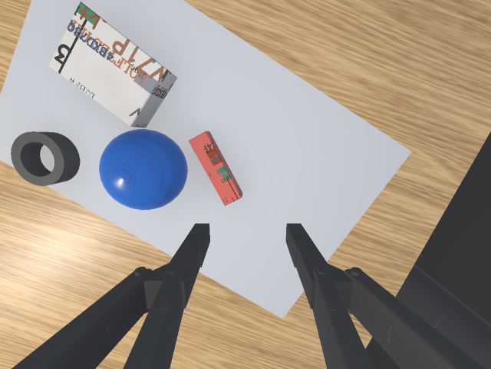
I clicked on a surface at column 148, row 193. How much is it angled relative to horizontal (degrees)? 36
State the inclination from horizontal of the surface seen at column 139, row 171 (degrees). 21
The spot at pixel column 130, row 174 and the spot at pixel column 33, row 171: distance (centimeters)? 14
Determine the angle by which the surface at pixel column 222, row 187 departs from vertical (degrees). 90
